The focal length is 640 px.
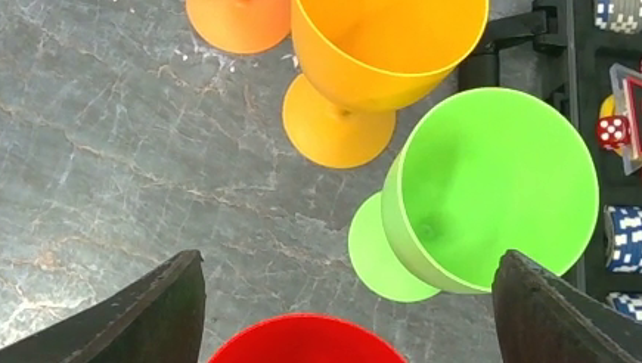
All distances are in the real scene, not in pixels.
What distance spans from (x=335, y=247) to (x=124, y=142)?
147 millimetres

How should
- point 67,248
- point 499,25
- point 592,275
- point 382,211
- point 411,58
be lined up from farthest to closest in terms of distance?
point 499,25
point 67,248
point 592,275
point 411,58
point 382,211

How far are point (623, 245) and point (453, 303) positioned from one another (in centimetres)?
10.8

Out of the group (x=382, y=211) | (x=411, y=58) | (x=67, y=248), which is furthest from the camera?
(x=67, y=248)

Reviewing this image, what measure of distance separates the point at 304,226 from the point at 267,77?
0.102 m

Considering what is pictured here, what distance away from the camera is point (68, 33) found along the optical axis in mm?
418

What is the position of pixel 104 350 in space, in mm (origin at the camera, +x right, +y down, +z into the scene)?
(-30, 24, 91)

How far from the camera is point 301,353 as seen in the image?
0.244 meters

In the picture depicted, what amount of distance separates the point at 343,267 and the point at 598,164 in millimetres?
169

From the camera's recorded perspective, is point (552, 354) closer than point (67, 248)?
Yes

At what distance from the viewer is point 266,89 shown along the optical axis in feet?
1.384

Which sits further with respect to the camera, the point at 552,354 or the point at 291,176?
the point at 291,176

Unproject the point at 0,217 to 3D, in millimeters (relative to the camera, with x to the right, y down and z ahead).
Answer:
(-189, 22, 386)

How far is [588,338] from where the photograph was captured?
0.089 meters

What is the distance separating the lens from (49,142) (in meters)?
0.400

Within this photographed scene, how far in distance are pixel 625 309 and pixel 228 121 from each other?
0.264 m

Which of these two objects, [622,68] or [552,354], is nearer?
[552,354]

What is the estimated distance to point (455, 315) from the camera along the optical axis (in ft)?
1.312

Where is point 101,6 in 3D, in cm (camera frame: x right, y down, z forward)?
(-14.2, -11.4, 42.4)

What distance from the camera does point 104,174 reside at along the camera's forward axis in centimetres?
39.9

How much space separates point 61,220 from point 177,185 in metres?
0.071

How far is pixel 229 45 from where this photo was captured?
0.424 metres

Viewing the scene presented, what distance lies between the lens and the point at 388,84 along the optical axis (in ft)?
0.856
